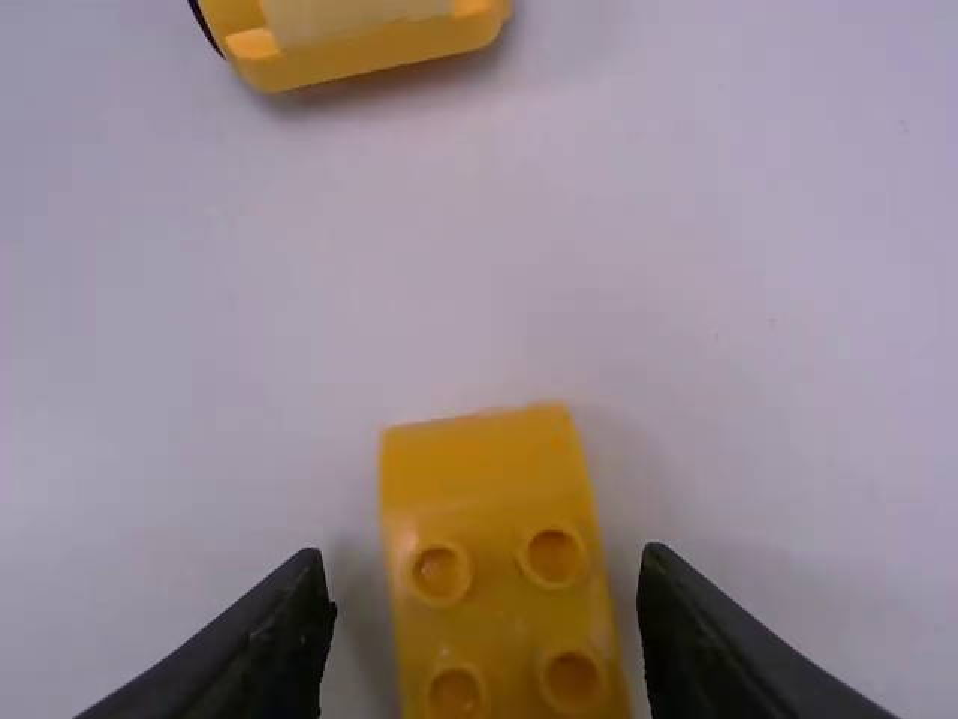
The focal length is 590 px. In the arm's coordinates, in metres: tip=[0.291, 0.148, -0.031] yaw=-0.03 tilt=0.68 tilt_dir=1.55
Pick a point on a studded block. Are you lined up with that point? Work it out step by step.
Studded block: pixel (493, 471)
Going straight down, the gripper lands at: (485, 581)
Error right in the image ≈ 0.001 m
Error up in the image ≈ 0.017 m
Image right, in the arm's axes = (cos(yaw), sin(yaw)) = (cos(-0.03), sin(-0.03)) = (1.000, -0.030)
Image up, in the arm's axes = (-sin(yaw), cos(yaw)) = (0.030, 1.000)
Move = error right × image right + error up × image up = 0.001 × (1.000, -0.030) + 0.017 × (0.030, 1.000) = (0.002, 0.017) m
Target = tip + move = (0.291, 0.148) + (0.002, 0.017) = (0.293, 0.165) m
Length of the move = √(0.002² + 0.017²) = 0.017 m
Lined up (within 0.02 m)? 0.017 < 0.02, so yes
